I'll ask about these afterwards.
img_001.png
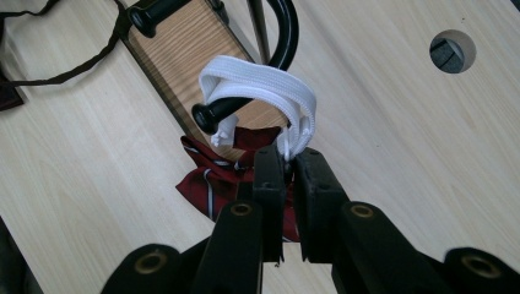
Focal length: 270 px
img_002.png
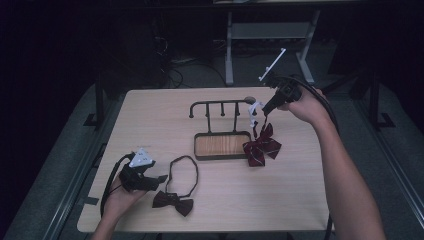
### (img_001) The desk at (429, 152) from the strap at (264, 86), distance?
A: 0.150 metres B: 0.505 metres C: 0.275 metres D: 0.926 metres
C: 0.275 metres

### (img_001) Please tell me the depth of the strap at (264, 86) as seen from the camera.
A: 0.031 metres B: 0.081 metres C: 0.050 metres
B: 0.081 metres

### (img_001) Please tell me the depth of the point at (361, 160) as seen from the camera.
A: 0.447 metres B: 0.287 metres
B: 0.287 metres

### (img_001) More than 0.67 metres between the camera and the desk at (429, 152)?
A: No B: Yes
A: No

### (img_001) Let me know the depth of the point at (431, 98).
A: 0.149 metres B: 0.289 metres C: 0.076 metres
B: 0.289 metres

